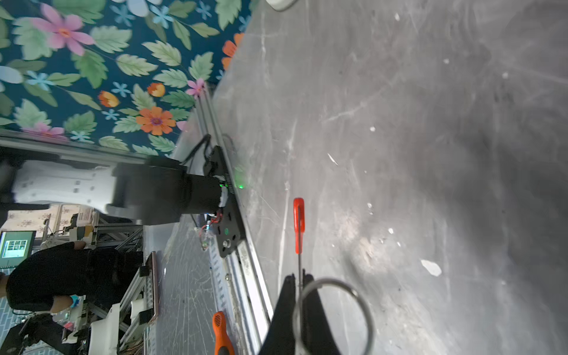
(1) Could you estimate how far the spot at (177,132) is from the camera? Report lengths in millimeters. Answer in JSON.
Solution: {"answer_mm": 595}
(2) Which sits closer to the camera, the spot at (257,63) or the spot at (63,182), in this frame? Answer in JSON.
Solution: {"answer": "spot at (63,182)"}
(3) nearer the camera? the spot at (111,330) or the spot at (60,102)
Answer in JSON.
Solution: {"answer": "spot at (60,102)"}
